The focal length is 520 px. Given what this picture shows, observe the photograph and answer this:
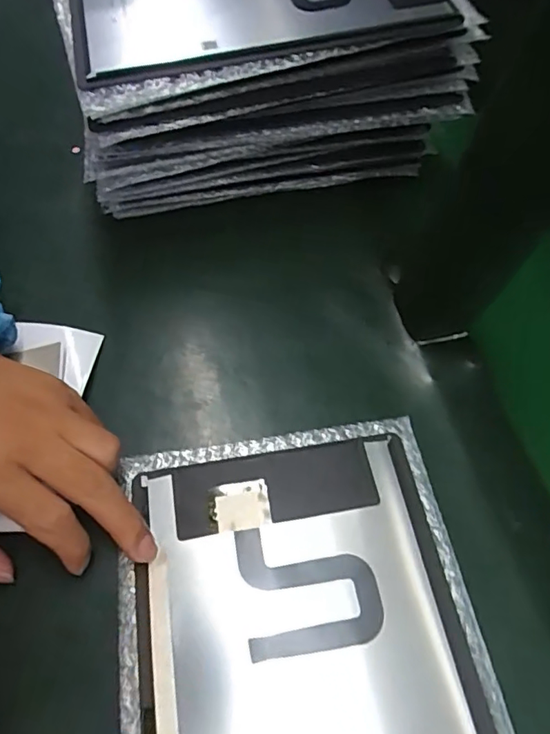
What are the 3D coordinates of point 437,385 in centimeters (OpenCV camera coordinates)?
(10.6, 1.1, 35.1)

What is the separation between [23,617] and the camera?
0.30 meters

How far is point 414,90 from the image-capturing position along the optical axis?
0.36 metres

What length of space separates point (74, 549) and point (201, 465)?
0.268 ft

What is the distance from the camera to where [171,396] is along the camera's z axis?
34.2 centimetres

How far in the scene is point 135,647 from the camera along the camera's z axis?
0.913ft

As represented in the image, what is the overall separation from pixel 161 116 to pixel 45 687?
1.093ft

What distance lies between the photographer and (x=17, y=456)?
26.0 cm

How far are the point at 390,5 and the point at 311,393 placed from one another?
0.877 feet

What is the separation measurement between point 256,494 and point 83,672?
0.426 ft

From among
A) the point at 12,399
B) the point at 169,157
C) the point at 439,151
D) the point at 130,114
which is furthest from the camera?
the point at 439,151

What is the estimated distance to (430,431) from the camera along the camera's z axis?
338mm

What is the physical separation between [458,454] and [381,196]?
24.2 centimetres

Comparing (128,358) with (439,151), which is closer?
(128,358)

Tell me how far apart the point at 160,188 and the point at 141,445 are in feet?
0.62

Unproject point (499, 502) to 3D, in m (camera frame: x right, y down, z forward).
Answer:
(0.129, 0.077, 0.319)

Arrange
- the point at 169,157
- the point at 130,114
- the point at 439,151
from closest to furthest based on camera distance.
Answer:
1. the point at 130,114
2. the point at 169,157
3. the point at 439,151

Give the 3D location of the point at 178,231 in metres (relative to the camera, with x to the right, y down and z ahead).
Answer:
(-0.078, -0.110, 0.410)

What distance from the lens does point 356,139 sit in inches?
15.04

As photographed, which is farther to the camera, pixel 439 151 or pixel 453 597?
pixel 439 151

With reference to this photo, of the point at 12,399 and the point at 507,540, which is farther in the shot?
the point at 507,540

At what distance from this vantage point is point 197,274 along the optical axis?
400 millimetres

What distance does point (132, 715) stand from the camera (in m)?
0.27
